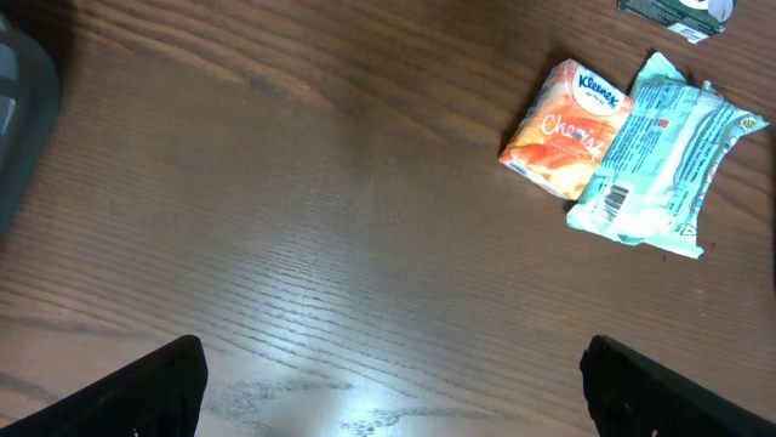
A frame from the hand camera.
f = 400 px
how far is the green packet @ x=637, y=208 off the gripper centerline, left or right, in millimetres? right: 157 millimetres
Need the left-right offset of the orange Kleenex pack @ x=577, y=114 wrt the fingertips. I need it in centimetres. right: 12 centimetres
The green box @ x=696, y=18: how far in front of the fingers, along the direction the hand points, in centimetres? 21 centimetres
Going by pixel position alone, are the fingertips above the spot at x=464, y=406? yes
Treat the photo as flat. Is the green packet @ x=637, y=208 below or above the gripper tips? above
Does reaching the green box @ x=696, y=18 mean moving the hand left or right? right
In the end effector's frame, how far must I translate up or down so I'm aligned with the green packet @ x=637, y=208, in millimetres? down: 31 millimetres
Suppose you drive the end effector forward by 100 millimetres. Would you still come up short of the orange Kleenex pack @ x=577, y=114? yes
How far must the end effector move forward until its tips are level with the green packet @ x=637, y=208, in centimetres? 16 centimetres
